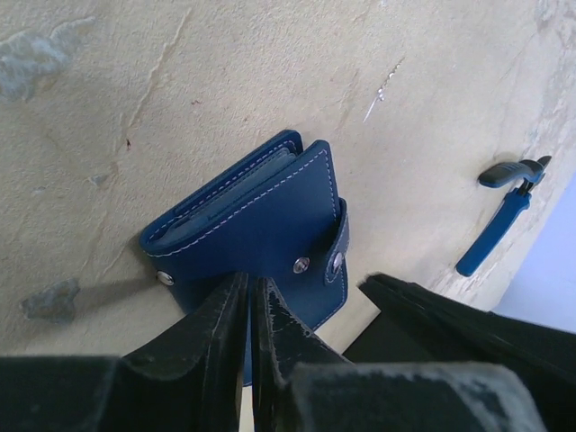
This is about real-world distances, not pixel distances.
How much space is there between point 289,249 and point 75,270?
0.258ft

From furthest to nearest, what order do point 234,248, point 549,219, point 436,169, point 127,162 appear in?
1. point 549,219
2. point 436,169
3. point 234,248
4. point 127,162

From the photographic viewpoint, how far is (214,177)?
0.454ft

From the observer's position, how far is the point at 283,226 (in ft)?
0.494

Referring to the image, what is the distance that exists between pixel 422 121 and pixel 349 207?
6.7 cm

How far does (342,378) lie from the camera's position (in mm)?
32

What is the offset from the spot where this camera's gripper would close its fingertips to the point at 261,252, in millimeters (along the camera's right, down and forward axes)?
(5, -11, 1)

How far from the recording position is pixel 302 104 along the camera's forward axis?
153mm

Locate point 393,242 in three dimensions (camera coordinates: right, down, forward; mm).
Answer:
(73, 19, 274)

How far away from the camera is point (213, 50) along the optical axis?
0.382 ft

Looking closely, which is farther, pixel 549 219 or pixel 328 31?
pixel 549 219

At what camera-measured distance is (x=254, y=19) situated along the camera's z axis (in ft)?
0.397

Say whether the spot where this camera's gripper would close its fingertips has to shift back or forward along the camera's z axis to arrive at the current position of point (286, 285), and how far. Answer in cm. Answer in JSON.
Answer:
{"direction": "forward", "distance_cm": 2.0}

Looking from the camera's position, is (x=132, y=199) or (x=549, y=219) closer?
(x=132, y=199)

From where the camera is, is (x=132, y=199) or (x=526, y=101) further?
(x=526, y=101)

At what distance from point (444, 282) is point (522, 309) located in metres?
0.447

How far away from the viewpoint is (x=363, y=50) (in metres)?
0.163

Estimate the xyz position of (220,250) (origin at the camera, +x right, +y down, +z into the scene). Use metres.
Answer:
(-0.023, 0.012, 0.134)

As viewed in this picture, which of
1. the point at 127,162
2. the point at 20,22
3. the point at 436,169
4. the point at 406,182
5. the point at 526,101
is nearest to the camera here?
the point at 20,22

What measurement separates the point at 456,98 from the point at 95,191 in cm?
21.7

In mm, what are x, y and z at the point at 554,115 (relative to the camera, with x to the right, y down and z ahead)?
(278, -105, 416)

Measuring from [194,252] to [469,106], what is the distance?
0.711ft

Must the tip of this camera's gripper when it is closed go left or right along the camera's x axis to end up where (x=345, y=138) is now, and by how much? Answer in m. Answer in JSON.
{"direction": "right", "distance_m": 0.041}

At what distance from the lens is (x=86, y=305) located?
0.124 m

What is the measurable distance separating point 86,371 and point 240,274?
109 mm

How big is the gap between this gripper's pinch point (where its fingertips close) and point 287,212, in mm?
30

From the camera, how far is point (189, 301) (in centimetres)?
14.2
